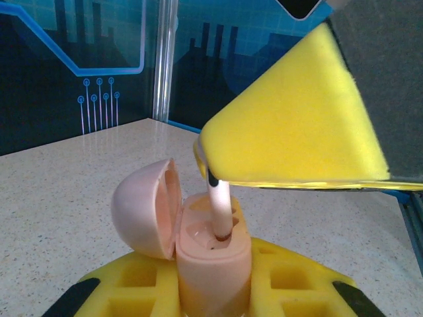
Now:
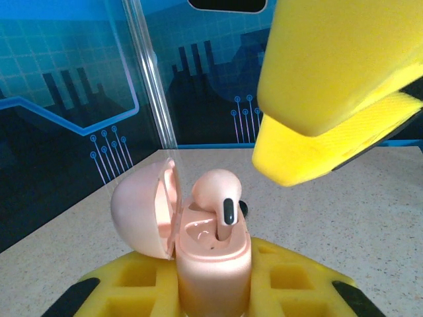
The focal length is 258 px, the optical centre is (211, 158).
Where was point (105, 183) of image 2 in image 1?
[84, 133]
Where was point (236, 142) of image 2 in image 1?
hidden
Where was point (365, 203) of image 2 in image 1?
[341, 235]
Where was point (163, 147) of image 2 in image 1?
[153, 117]
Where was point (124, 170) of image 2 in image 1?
[107, 127]
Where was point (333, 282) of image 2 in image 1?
on the gripper
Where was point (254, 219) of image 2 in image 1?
hidden
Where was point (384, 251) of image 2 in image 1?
hidden
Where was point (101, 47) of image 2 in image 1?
out of view
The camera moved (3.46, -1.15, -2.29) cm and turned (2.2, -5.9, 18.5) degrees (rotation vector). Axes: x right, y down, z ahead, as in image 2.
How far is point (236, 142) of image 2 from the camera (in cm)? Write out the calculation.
Match in image 1: hidden, so can't triangulate
Estimated depth ≈ 80.0 cm
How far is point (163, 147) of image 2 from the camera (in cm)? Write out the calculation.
Match in image 1: (153, 117)
Lens distortion: small
Without the rotation = (153, 117) rotated by (-2.2, 5.9, -18.5) degrees = (172, 143)
Disparity in x = 172 - 163 = 9 px, too small to triangulate
Estimated depth ≈ 89.0 cm
